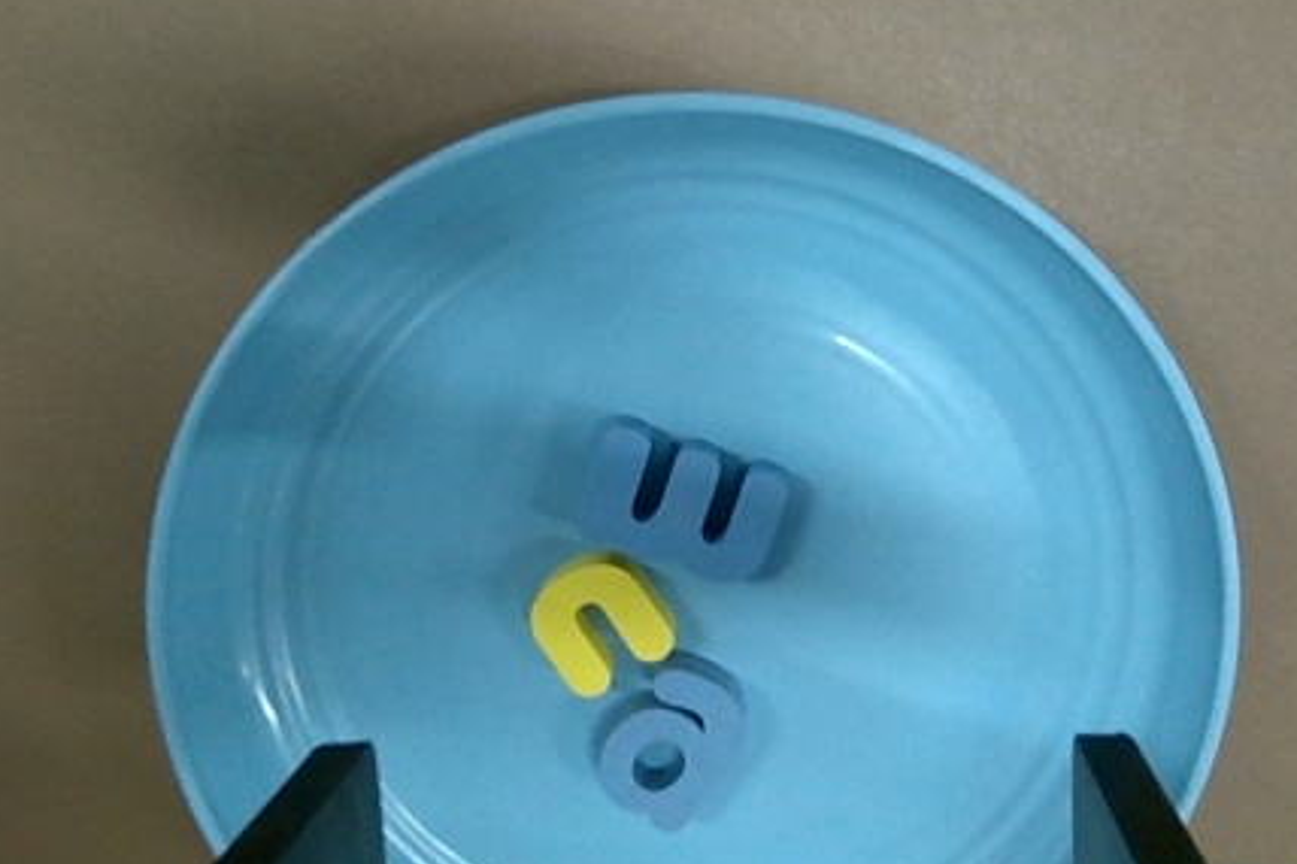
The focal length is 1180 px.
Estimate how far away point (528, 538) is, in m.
0.225
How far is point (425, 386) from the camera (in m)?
0.216
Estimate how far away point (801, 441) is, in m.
0.224
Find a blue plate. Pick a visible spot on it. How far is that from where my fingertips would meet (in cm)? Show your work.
Where the fingertips would meet: pixel (729, 753), depth ≈ 16.4 cm
Blue plate: pixel (777, 277), depth ≈ 21.7 cm
Forward = object depth − fingertip depth = 21.7 − 16.4 = 5.3 cm
Right of the fingertips ≈ 0.5 cm
Down from the fingertips ≈ -6.9 cm
Distance = √(forward² + right² + down²) = √(5.3² + 0.5² + (-6.9)²) = 8.7 cm
